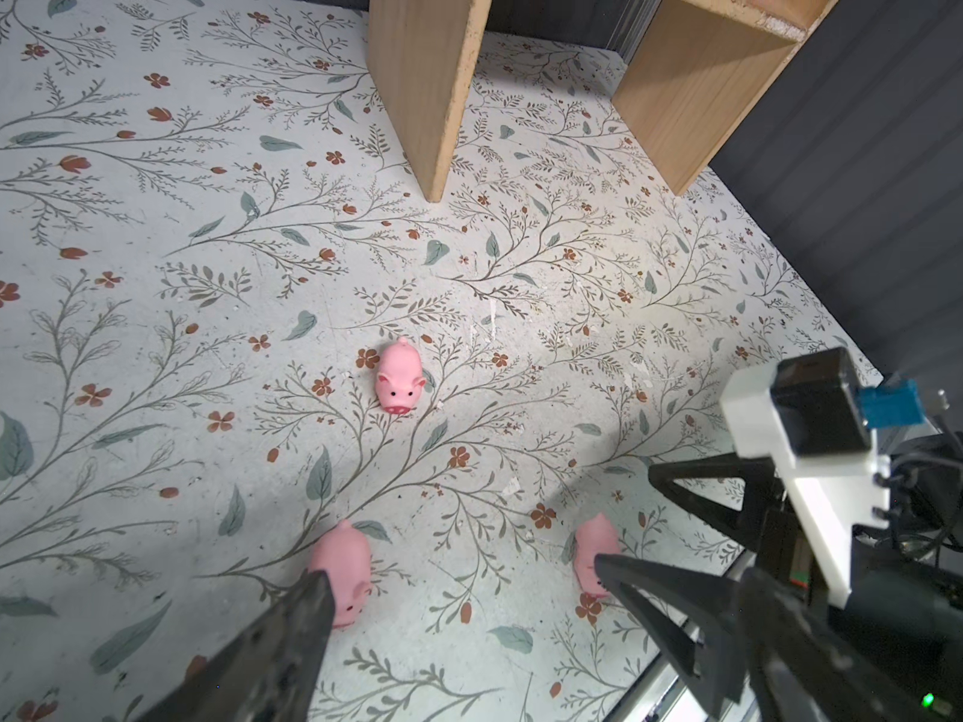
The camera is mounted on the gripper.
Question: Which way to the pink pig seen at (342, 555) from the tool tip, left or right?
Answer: left

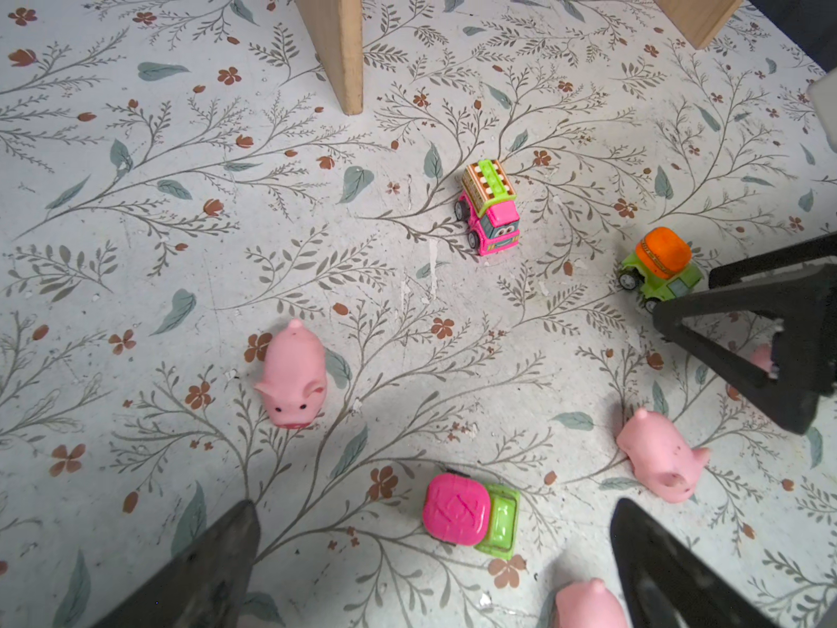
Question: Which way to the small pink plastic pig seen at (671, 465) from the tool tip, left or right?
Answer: right

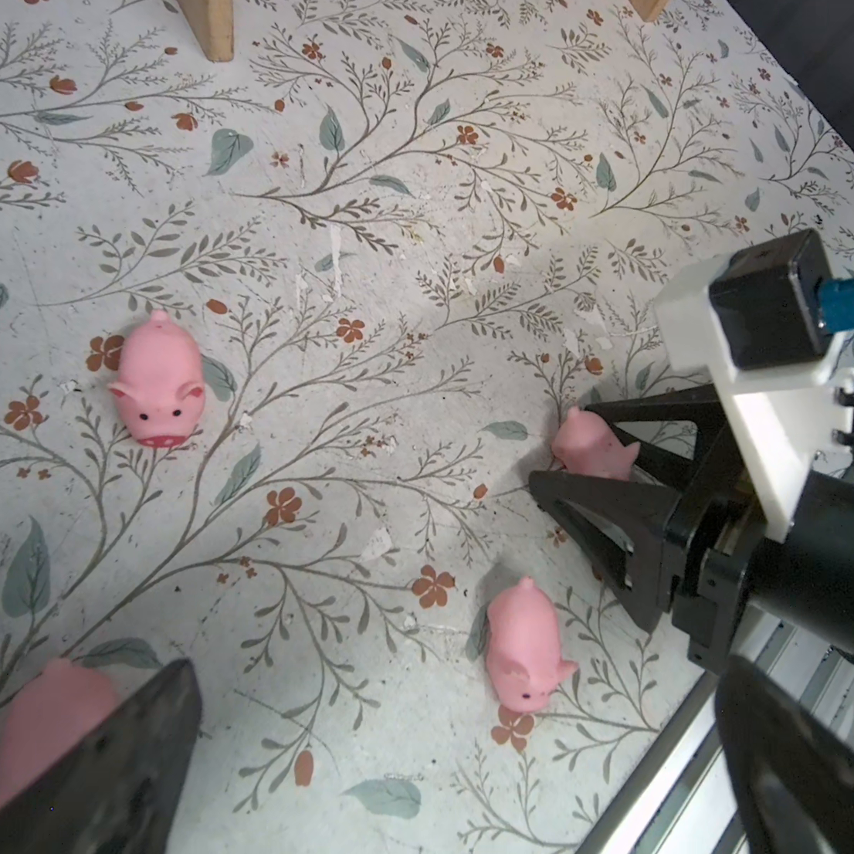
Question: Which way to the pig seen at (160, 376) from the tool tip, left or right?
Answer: left

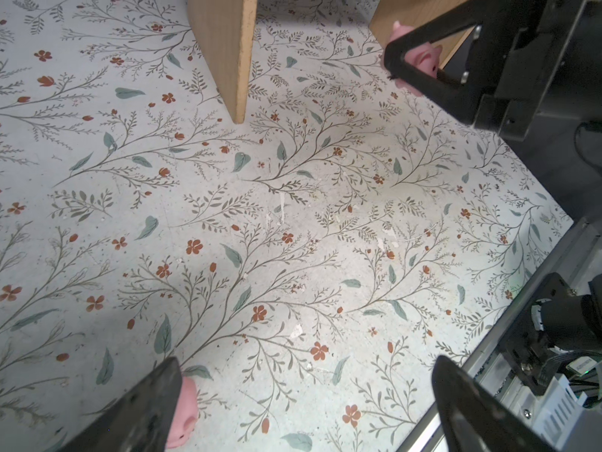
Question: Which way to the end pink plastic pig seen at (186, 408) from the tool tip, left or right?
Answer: left

